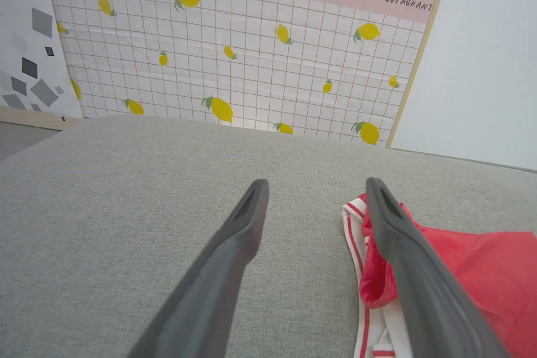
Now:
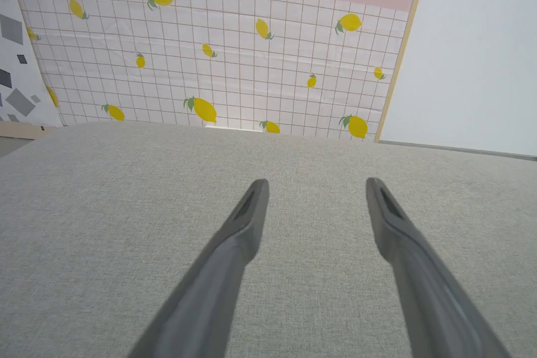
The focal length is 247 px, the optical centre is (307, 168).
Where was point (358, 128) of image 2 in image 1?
[370, 135]
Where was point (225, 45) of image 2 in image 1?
[246, 48]
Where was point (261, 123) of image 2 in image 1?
[275, 125]
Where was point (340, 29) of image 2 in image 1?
[358, 37]
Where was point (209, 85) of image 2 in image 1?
[227, 86]
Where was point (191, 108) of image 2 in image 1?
[209, 106]
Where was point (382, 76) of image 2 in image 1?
[397, 85]
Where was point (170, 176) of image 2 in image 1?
[201, 169]
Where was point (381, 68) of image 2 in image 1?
[396, 77]
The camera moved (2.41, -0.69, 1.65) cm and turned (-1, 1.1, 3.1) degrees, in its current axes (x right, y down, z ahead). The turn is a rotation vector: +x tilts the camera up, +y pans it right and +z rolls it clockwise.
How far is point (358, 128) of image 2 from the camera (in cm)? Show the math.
In image 1: (370, 135)
Lens distortion: small
Corrected for the turn = (370, 135) rotated by (1, -1.1, -3.1) degrees = (363, 128)
Parallax in x = 363 − 358 = 5 px, too small to triangulate
Estimated depth ≈ 99.4 cm
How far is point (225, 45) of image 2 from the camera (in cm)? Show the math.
In image 1: (246, 48)
Lens distortion: small
Corrected for the turn = (246, 48) rotated by (1, -1.1, -3.1) degrees = (234, 46)
Parallax in x = 234 − 225 = 9 px, too small to triangulate
Estimated depth ≈ 82.1 cm
